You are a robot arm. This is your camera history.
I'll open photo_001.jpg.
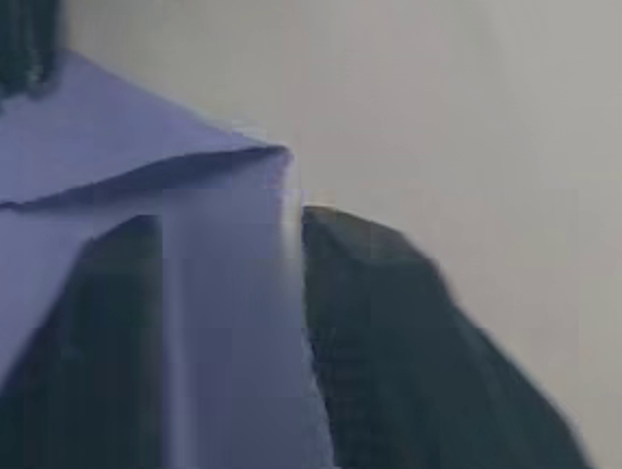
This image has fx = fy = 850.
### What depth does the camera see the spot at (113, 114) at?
0.116 meters

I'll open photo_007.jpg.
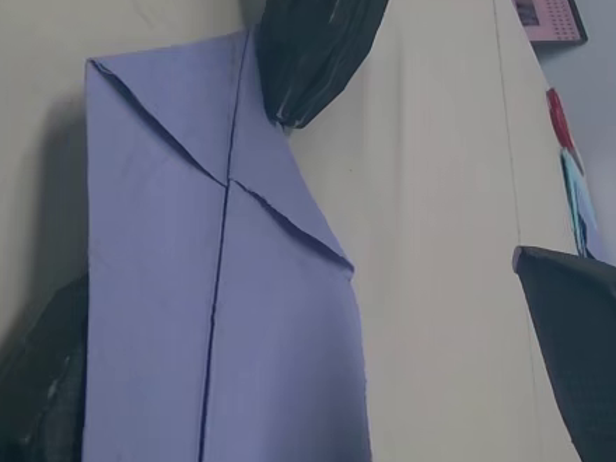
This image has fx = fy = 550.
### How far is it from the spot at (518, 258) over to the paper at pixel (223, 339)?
0.056 meters

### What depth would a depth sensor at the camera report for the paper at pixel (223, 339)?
0.100 meters

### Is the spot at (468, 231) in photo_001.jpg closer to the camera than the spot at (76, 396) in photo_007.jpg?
Nope

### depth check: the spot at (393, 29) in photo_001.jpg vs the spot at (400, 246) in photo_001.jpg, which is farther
The spot at (393, 29) in photo_001.jpg

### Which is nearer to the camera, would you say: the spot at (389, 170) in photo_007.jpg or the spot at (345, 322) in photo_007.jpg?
The spot at (345, 322) in photo_007.jpg

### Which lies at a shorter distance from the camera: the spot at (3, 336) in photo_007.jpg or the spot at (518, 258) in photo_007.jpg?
The spot at (3, 336) in photo_007.jpg

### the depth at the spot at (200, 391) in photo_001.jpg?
0.099 meters

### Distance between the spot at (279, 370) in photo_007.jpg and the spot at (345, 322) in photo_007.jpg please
0.029 meters

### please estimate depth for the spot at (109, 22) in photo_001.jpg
0.126 meters

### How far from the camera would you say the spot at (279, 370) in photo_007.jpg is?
0.110 meters

